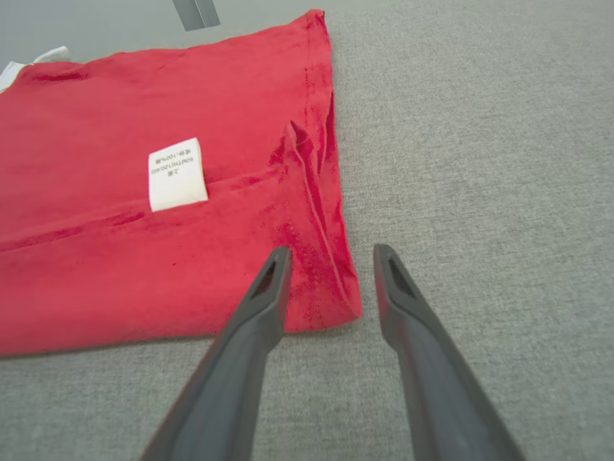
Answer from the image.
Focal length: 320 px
Prompt: Please report the distance between the lens and the care label. Report lengths in centimeters. Just the number.
Response: 15.5

Prompt: how far is it the spot at x=147, y=137 to the spot at x=394, y=296
Report lengths in centimeters. Just the number.
Response: 19.3

